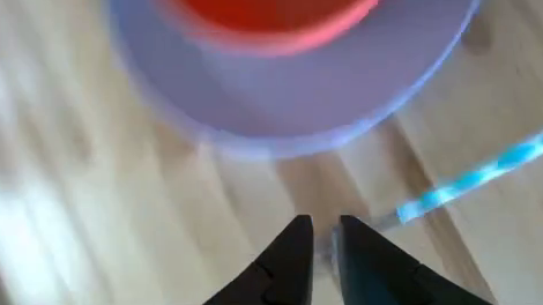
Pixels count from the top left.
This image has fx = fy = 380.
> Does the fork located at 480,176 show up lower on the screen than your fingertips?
No.
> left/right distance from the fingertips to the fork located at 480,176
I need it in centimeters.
9.9 centimeters right.
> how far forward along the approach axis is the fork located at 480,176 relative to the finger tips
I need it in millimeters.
114 millimeters.
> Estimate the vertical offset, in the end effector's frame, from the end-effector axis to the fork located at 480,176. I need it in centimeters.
2.5 centimeters down.
